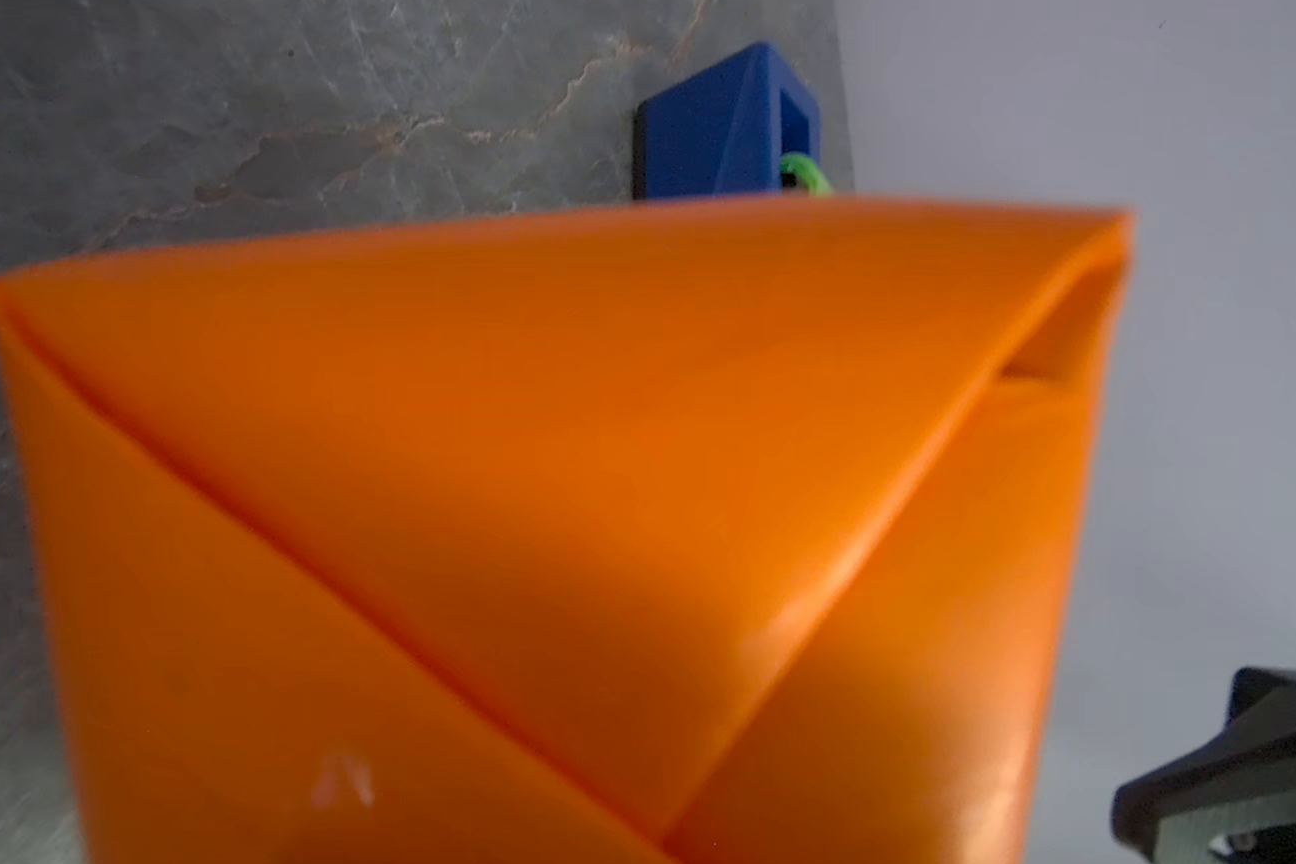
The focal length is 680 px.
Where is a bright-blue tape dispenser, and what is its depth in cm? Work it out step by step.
Location: (728, 127)
Edges: (634, 124), (821, 117)
Size in the image = √((821 - 634)² + (124 - 117)²) = 187 px
Real size ≈ 8.4 cm
Distance = focal length · real size / size in the image = 680 · 8.4 / 187 = 30.5 cm
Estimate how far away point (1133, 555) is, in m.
0.559
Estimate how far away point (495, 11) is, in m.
0.260
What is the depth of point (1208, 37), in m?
0.456
